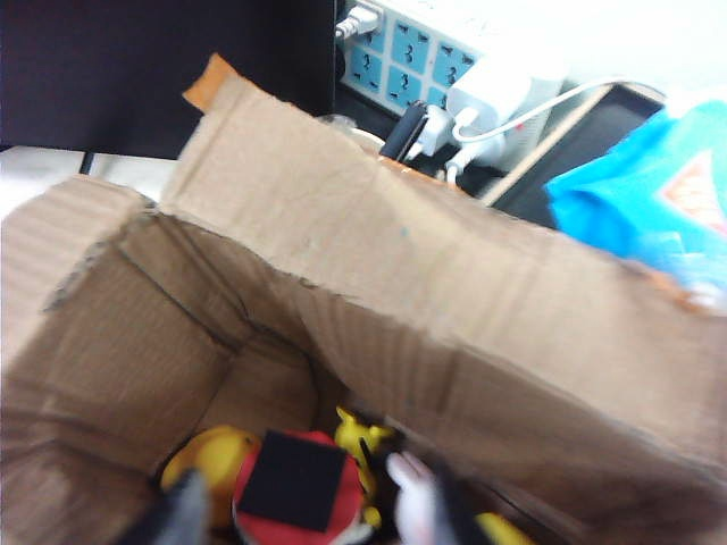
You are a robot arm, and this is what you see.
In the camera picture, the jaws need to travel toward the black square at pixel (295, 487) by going down.
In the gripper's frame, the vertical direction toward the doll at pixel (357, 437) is down.
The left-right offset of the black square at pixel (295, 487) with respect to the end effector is 0.02 metres to the left.
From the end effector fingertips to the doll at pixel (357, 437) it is 0.15 metres.
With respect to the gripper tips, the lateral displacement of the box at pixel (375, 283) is 0.01 metres to the right.
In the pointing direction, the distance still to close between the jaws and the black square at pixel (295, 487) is 0.06 metres.
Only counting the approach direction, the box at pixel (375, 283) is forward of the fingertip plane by 0.08 metres.
